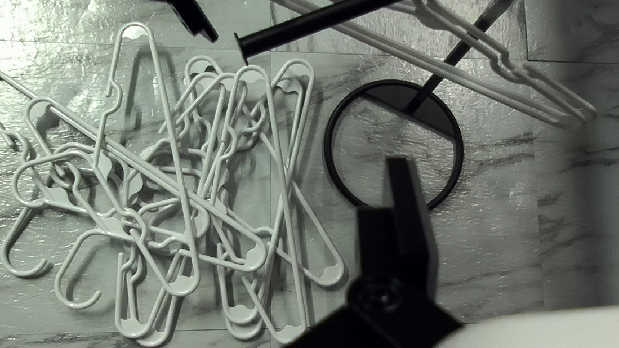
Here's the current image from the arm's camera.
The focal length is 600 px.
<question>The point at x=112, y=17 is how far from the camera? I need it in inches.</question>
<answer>26.3</answer>
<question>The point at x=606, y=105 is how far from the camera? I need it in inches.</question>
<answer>28.2</answer>
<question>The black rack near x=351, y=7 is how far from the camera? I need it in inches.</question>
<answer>13.0</answer>
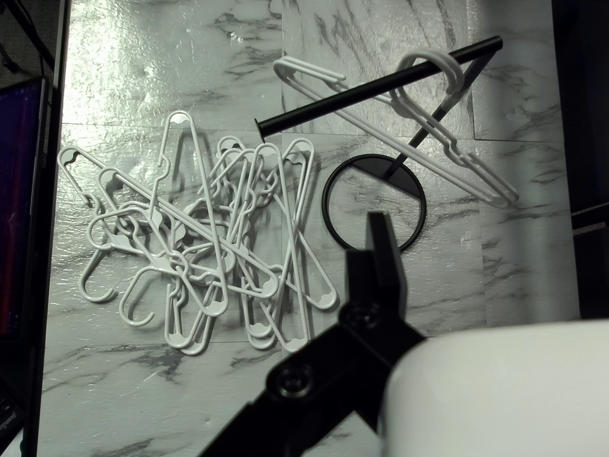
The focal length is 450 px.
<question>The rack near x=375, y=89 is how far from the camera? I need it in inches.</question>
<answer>13.1</answer>
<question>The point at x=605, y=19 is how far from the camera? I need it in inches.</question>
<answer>30.3</answer>
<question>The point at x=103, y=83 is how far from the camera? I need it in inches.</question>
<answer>26.3</answer>
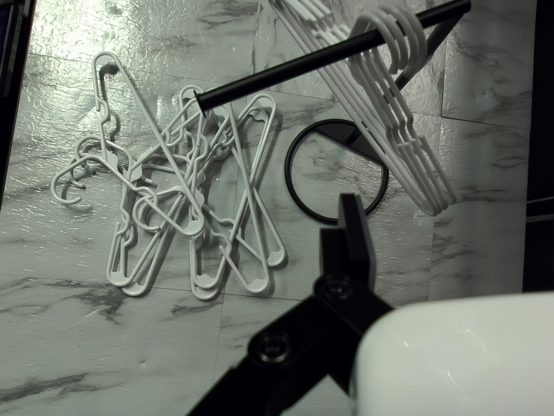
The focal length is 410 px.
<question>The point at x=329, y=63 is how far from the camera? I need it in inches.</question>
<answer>10.9</answer>
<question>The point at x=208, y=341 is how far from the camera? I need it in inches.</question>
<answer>23.0</answer>
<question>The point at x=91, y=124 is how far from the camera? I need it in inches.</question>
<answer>23.5</answer>
